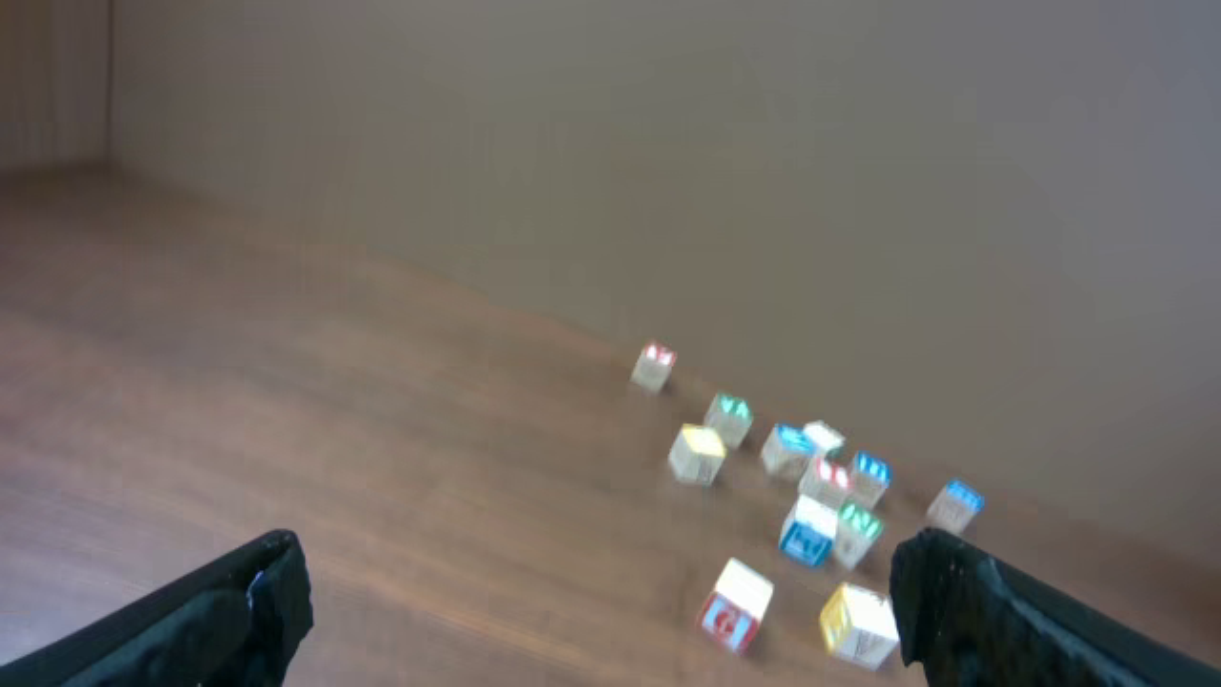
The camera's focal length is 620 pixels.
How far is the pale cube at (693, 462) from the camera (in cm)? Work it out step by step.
True size ≈ 4.7 cm
Edges: (683, 482), (710, 429)
Size in pixels = sqrt((710 - 683)^2 + (482 - 429)^2) = 59 px
Depth = focal length * true size / size in pixels = 620 * 4.7 / 59 = 49.4 cm
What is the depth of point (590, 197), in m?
0.59
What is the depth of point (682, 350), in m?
0.64
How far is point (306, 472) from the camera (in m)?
0.34
